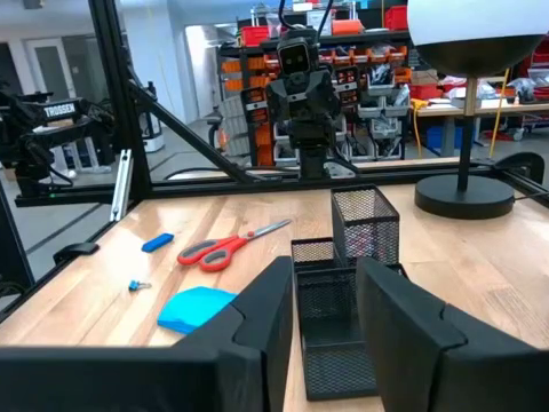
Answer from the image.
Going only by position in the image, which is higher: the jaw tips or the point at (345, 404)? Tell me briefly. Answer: The jaw tips are higher in the image.
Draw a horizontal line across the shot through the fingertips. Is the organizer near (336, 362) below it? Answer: Yes.
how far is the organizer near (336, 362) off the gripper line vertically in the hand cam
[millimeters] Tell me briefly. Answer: Shift 174 millimetres down to line up.
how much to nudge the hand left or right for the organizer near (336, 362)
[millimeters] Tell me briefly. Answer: 31 millimetres to the right, more or less.
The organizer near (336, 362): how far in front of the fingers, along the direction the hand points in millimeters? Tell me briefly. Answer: Something like 148 millimetres.
